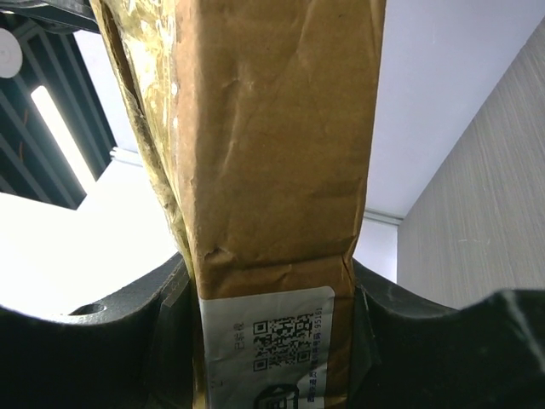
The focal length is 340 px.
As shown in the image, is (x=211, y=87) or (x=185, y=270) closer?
(x=211, y=87)

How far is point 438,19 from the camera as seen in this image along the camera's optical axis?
0.568 meters

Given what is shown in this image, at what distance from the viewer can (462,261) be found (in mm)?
567

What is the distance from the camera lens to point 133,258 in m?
0.884

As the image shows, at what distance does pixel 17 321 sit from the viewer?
1.34 inches

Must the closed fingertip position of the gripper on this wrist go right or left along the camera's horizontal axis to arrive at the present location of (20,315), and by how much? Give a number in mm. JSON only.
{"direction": "left", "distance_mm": 23}

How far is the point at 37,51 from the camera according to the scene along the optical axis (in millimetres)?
1952

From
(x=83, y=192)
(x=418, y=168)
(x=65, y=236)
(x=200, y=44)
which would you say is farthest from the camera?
(x=83, y=192)

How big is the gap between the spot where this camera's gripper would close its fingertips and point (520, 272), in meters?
0.420

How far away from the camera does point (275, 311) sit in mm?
83

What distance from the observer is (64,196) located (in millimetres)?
2276

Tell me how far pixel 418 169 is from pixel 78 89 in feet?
7.704

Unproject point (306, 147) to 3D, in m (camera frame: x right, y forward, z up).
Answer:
(0.007, 0.076, 0.013)

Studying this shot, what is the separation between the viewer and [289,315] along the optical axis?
84mm

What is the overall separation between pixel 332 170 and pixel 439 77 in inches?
27.01

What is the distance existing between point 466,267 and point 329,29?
587 mm

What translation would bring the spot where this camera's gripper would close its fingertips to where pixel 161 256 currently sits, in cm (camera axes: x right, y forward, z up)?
(-29.6, 74.3, -11.4)

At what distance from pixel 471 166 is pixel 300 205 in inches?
25.82

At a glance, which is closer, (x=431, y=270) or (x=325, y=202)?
(x=325, y=202)

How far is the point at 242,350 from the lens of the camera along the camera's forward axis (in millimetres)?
85

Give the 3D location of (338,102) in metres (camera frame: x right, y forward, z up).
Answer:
(0.015, 0.074, 0.023)

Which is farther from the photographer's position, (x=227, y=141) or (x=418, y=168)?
(x=418, y=168)

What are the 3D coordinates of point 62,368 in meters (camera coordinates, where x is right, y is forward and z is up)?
(-0.019, 0.030, -0.015)

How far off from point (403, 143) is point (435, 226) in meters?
0.207

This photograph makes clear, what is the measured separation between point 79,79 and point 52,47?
264 mm

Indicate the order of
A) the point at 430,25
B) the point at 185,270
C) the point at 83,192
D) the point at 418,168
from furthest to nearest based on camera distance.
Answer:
1. the point at 83,192
2. the point at 418,168
3. the point at 430,25
4. the point at 185,270

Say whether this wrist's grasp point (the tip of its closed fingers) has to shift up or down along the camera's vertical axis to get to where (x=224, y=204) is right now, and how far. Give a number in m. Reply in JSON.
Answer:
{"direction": "up", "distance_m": 0.019}
